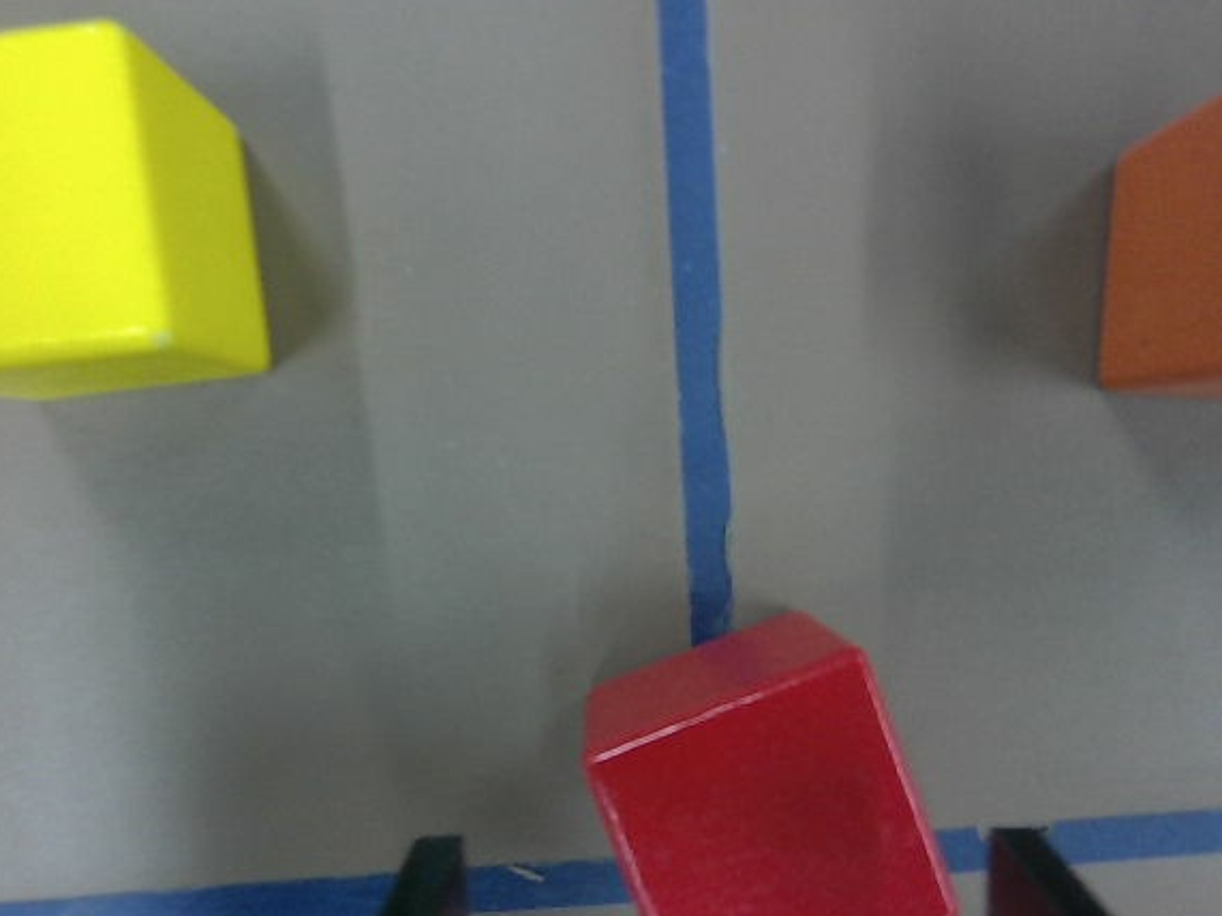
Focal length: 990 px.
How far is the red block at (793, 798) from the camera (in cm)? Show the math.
Real span ~ 4.8 cm
Edge pixels: (622, 864), (901, 757)
Span in the image = sqrt((901 - 622)**2 + (864 - 757)**2) = 299 px
Distance = focal length * real span / span in the image = 990 * 4.8 / 299 = 15.9 cm
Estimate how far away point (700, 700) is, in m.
0.165
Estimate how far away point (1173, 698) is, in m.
0.212
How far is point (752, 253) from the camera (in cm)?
20.3
